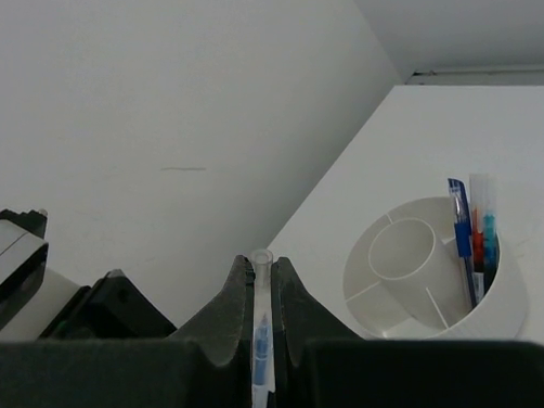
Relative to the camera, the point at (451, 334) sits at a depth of 321mm.
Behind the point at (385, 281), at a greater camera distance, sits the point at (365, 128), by 366mm.
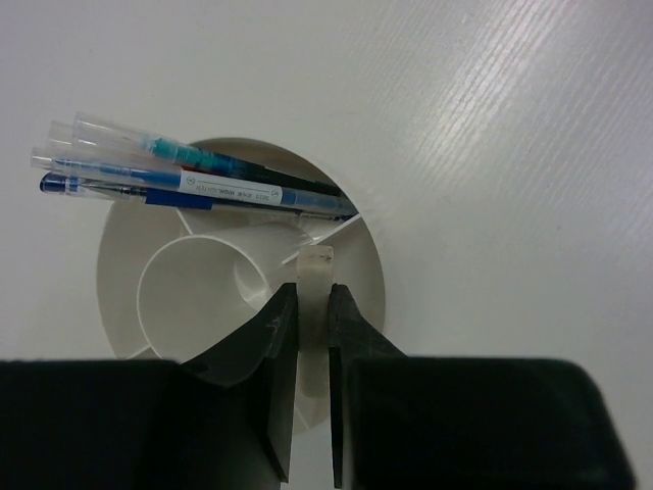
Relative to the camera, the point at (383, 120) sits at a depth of 255mm.
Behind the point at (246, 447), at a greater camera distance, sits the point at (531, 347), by 188mm.
